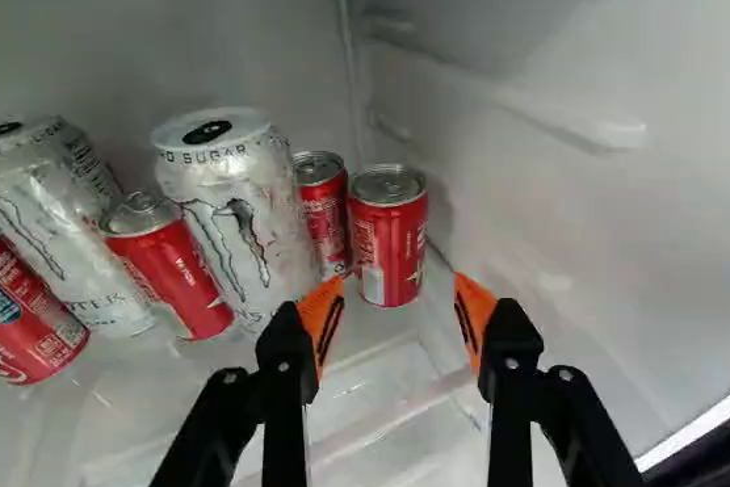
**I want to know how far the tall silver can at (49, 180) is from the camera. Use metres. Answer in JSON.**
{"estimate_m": 0.167}

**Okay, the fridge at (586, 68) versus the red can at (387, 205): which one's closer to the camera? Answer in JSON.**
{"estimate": "fridge"}

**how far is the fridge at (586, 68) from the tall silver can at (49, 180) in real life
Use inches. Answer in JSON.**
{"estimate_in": 10.9}

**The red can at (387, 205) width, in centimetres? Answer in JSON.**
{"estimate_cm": 5.1}

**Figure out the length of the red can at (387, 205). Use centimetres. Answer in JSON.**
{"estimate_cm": 11.0}

